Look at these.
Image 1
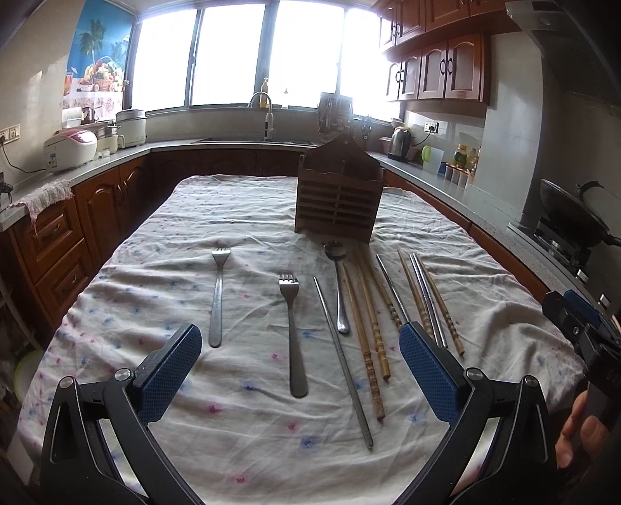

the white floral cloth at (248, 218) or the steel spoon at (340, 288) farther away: The white floral cloth.
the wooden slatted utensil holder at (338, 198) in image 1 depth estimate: 39.7 centimeters.
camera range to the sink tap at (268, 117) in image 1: 154.9 centimeters.
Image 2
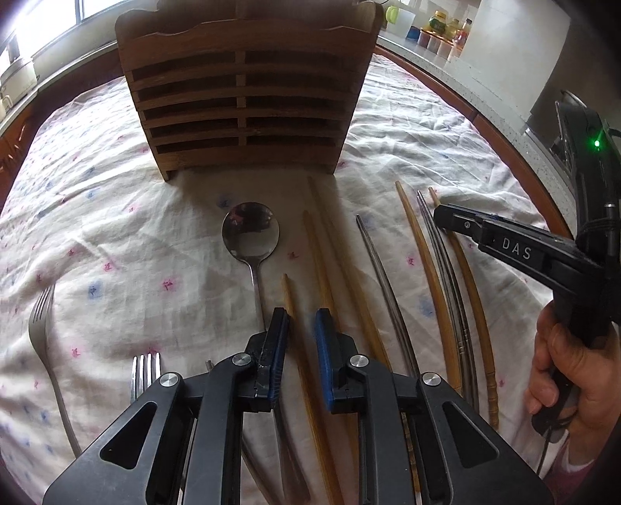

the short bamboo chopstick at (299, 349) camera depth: 12.0 centimeters.
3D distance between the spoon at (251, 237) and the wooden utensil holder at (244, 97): 8.6 centimeters.
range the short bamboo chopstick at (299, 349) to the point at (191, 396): 6.8 centimeters.
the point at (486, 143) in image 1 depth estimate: 75.7 centimeters.
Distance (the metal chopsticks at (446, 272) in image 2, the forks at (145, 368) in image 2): 20.6 centimeters.
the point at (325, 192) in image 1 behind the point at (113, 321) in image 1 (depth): 19.4 centimeters.
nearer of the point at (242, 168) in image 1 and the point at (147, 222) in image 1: The point at (147, 222) in image 1.
